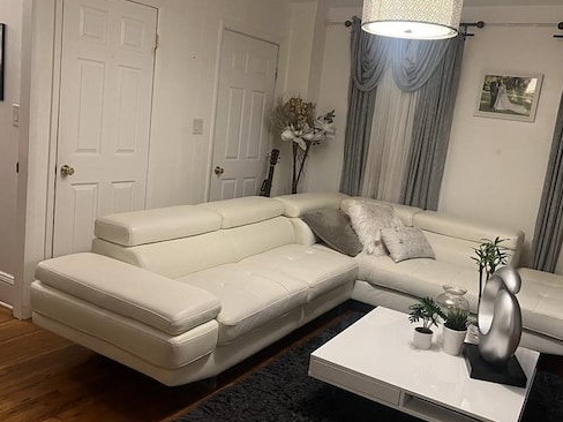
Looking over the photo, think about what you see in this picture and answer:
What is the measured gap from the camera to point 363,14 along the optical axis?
2425 mm

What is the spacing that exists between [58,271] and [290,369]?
1280mm

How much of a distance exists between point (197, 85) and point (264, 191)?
1117 mm

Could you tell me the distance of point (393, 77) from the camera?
457 centimetres

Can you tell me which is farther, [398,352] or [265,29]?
[265,29]

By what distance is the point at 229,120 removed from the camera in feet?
14.5

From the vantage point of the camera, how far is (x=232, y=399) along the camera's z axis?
255 centimetres

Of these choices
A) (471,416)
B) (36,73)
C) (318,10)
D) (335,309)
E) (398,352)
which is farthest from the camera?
(318,10)

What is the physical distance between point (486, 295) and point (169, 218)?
5.76 ft

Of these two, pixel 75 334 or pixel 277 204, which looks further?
pixel 277 204

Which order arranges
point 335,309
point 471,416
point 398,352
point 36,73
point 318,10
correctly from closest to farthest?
point 471,416, point 398,352, point 36,73, point 335,309, point 318,10

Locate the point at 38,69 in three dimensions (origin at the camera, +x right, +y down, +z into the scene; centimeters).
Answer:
(-135, -79, 302)

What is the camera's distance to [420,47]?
4.39 metres

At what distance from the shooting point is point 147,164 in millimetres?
3803

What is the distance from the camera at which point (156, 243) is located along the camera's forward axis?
301 centimetres

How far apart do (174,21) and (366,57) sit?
1.72 m

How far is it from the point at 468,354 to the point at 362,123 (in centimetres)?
271

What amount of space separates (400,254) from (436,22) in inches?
76.8

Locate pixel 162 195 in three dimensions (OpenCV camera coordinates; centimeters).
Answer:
(-88, -12, 399)

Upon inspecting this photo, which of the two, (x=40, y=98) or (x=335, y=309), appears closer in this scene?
(x=40, y=98)

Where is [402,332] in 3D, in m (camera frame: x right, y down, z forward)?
(0.61, 0.62, 2.76)

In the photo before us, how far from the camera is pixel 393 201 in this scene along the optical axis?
4.69 metres

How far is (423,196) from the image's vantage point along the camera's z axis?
4501mm
